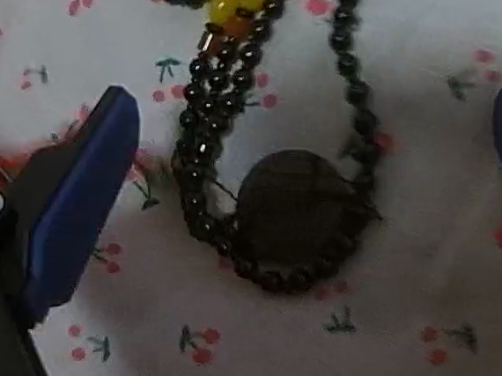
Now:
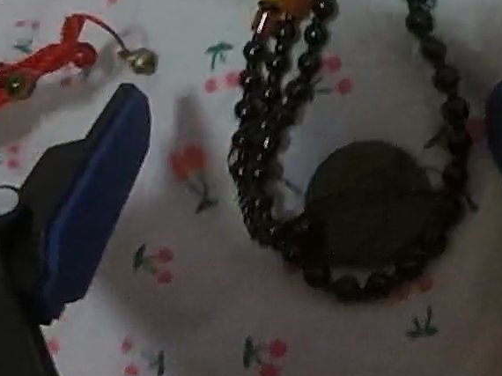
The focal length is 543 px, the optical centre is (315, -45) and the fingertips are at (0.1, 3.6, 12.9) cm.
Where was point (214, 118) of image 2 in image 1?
[161, 125]
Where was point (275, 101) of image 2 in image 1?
[213, 111]
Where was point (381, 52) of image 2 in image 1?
[306, 70]
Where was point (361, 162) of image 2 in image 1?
[286, 168]
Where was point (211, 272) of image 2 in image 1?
[153, 264]
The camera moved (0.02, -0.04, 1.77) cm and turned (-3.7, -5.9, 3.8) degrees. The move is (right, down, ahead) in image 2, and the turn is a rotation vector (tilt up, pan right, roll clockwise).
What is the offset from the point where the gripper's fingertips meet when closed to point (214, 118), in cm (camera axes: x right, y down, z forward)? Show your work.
Same point in image 1: (161, 125)
Lens distortion: too large to triangulate
Depth by eye ≈ 13.5 cm
Right of the camera ≈ -2.6 cm
Down from the camera ≈ 4.2 cm
Offset = (right, down, depth) − fingertips = (-2.6, 4.2, 13.5) − (0.1, 3.6, 12.9) = (-2.7, 0.6, 0.6) cm
If I closed now, would that point be between the fingertips? maybe
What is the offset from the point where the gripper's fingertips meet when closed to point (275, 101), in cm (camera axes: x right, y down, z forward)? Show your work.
Same point in image 1: (213, 111)
Lens distortion: too large to triangulate
Depth by eye ≈ 13.0 cm
Right of the camera = (x − centre x) × depth / focal length = (275 − 315) × 13.0 / 543 = -1.0 cm
Down from the camera = (y − centre y) × depth / focal length = (101 − (-45)) × 13.0 / 543 = 3.5 cm
Offset = (right, down, depth) − fingertips = (-1.0, 3.5, 13.0) − (0.1, 3.6, 12.9) = (-1.1, -0.1, 0.1) cm
If I closed now, would that point be between the fingertips? yes
